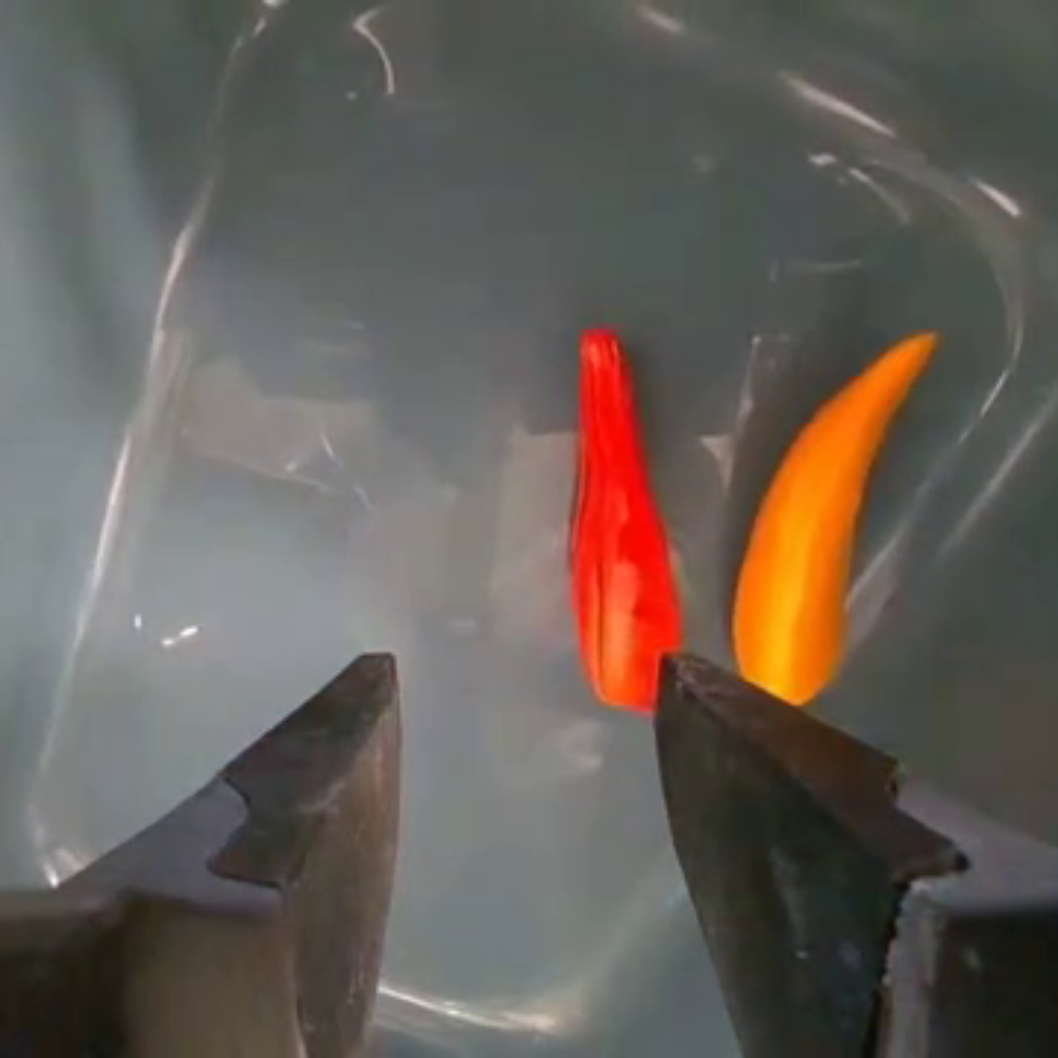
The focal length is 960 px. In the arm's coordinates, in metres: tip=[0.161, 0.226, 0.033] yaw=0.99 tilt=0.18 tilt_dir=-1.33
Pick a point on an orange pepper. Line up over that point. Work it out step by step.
Orange pepper: at (818, 512)
Where the gripper would land: (553, 546)
Error right in the image ≈ 0.035 m
Error up in the image ≈ 0.010 m
Image right, in the arm's axes = (cos(yaw), sin(yaw)) = (cos(0.99), sin(0.99)) = (0.549, 0.836)
Image up, in the arm's axes = (-sin(yaw), cos(yaw)) = (-0.836, 0.549)
Move = error right × image right + error up × image up = 0.035 × (0.549, 0.836) + 0.010 × (-0.836, 0.549) = (0.011, 0.035) m
New position = tip + move = (0.161, 0.226) + (0.011, 0.035) = (0.172, 0.261) m
Distance to move = √(0.011² + 0.035²) = 0.037 m
Already lined up (within 0.02 m)? 0.037 ≥ 0.02, so no
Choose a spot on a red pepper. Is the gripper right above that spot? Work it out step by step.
Red pepper: at (615, 559)
Where the gripper would land: (553, 546)
Error right in the image ≈ 0.009 m
Error up in the image ≈ 0.003 m
Image right, in the arm's axes = (cos(yaw), sin(yaw)) = (cos(0.99), sin(0.99)) = (0.549, 0.836)
Image up, in the arm's axes = (-sin(yaw), cos(yaw)) = (-0.836, 0.549)
Move = error right × image right + error up × image up = 0.009 × (0.549, 0.836) + 0.003 × (-0.836, 0.549) = (0.002, 0.009) m
New position = tip + move = (0.161, 0.226) + (0.002, 0.009) = (0.163, 0.235) m
Distance to move = √(0.002² + 0.009²) = 0.009 m
Lined up (within 0.02 m)? 0.009 < 0.02, so yes
